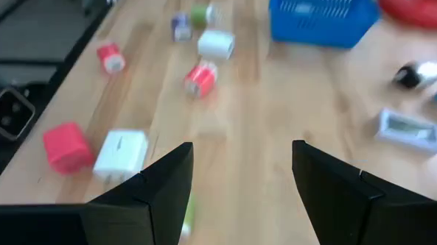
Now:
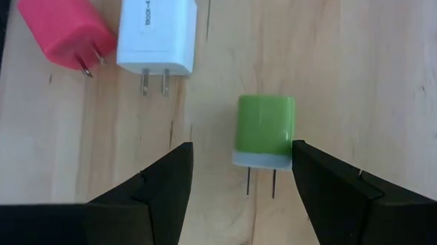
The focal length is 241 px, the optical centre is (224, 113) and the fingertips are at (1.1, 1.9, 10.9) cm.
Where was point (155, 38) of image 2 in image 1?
[121, 156]
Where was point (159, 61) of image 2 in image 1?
[119, 168]
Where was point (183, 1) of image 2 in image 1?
[140, 138]
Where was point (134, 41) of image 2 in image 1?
[108, 157]
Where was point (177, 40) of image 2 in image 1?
[132, 158]
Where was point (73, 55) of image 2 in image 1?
[66, 164]
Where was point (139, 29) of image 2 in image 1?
[112, 151]
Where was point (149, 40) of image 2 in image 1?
[117, 157]
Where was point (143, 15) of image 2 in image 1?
[116, 144]
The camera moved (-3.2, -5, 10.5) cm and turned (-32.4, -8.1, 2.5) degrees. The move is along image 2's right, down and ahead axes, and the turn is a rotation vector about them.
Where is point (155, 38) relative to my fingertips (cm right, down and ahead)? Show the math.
Same point in image 1: (121, 156)
Lens distortion: small, but there's too little parallax to triangulate reliably
Depth by eye ≈ 13.6 cm
Right of the camera = (x − centre x) × depth / focal length = (155 − 224) × 13.6 / 241 = -3.9 cm
Down from the camera = (y − centre y) × depth / focal length = (38 − 113) × 13.6 / 241 = -4.2 cm
From the fingertips = (right, down, depth) − fingertips = (-3.9, -4.2, 13.6) − (1.1, 1.9, 10.9) = (-5.0, -6.1, 2.7) cm
Between the fingers? no
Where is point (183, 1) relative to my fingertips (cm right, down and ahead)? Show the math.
Same point in image 1: (140, 138)
Lens distortion: small
Corrected for the turn = (140, 138) rotated by (32.4, 8.1, -2.5) degrees = (169, -2)
Shift in x = 169 − 183 = -14 px
Pixels from centre = 169 − 224 = -55 px
Depth = (focal length × move right − pixels from centre × move ahead) / shift = (241 × (-3.2) − (-55) × 10.5) / (-14) = (-771.2 − (-577.5)) / (-14) = -193.7 / (-14) = 13.8 cm
Right of the camera = (x − centre x) × depth / focal length = (183 − 224) × 13.8 / 241 = -2.3 cm
Down from the camera = (y − centre y) × depth / focal length = (1 − 113) × 13.8 / 241 = -6.4 cm
From the fingertips = (right, down, depth) − fingertips = (-2.3, -6.4, 13.8) − (1.1, 1.9, 10.9) = (-3.4, -8.3, 2.9) cm
Between the fingers? no
